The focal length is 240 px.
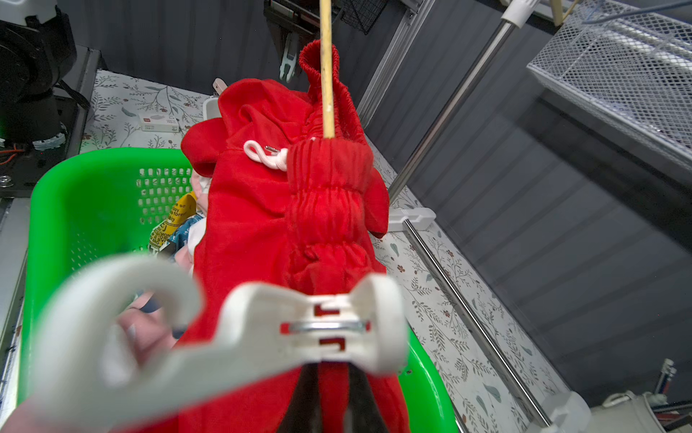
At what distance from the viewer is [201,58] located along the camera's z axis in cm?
58.7

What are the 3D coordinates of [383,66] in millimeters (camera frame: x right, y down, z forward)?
(162, -458, 811)

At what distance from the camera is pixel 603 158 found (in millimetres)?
441

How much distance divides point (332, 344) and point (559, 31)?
0.607 meters

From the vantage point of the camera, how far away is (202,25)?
547mm

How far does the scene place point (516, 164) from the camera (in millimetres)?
549

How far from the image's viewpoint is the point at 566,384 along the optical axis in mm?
466

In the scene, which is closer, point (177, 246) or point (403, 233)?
point (177, 246)

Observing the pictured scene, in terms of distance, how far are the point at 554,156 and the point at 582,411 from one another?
1.363 ft

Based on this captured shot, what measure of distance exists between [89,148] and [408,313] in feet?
1.730

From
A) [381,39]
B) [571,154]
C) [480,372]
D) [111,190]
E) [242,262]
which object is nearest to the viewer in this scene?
[242,262]

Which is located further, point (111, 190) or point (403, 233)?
point (403, 233)

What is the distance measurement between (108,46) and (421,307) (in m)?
0.792

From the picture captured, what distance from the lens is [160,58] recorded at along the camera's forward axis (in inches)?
21.82

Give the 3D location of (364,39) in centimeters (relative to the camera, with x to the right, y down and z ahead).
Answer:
(8.8, -49.1, 73.5)

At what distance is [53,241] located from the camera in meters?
0.171

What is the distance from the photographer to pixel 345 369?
76 mm

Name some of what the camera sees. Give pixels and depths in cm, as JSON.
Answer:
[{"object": "white peg", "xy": [261, 329], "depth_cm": 7.2}]
